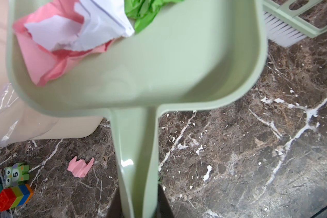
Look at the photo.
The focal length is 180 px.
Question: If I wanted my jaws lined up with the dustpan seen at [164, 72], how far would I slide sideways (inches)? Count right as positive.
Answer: +0.6

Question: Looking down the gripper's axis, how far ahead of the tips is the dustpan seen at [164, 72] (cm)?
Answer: 3.0

